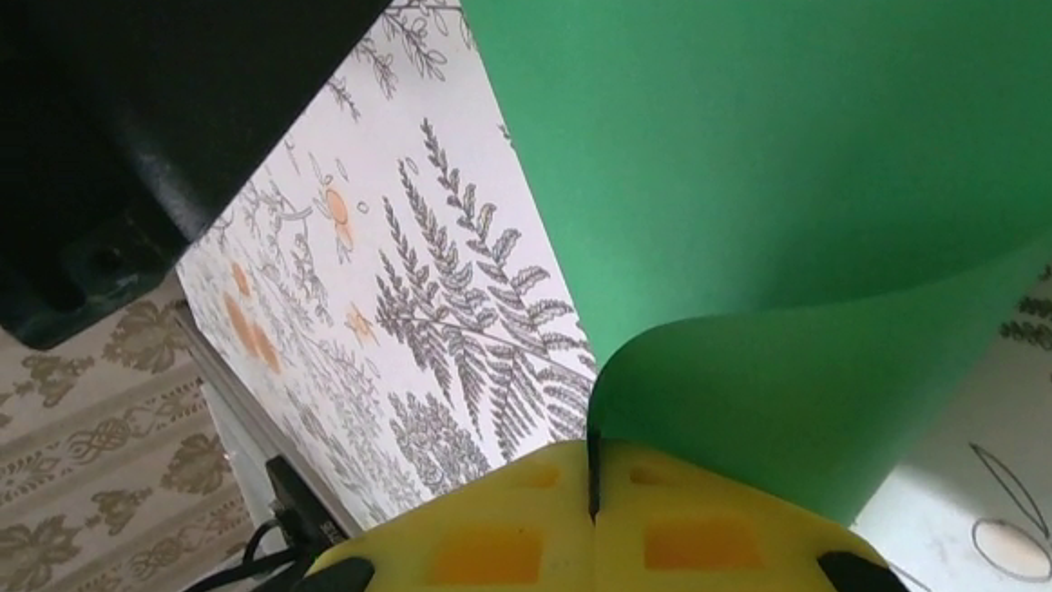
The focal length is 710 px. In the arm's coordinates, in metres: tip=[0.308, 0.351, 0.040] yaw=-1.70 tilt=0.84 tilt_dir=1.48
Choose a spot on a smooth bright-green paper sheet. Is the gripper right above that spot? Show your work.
Smooth bright-green paper sheet: at (815, 24)
Where the gripper would land: (722, 379)
Error right in the image ≈ 0.009 m
Error up in the image ≈ 0.057 m
Image right, in the arm's axes = (cos(yaw), sin(yaw)) = (cos(-1.70), sin(-1.70)) = (-0.129, -0.992)
Image up, in the arm's axes = (-sin(yaw), cos(yaw)) = (0.992, -0.129)
Move = error right × image right + error up × image up = 0.009 × (-0.129, -0.992) + 0.057 × (0.992, -0.129) = (0.055, -0.016) m
New position = tip + move = (0.308, 0.351) + (0.055, -0.016) = (0.363, 0.335) m
Length of the move = √(0.055² + (-0.016)²) = 0.057 m
Lined up (within 0.02 m)? 0.057 ≥ 0.02, so no
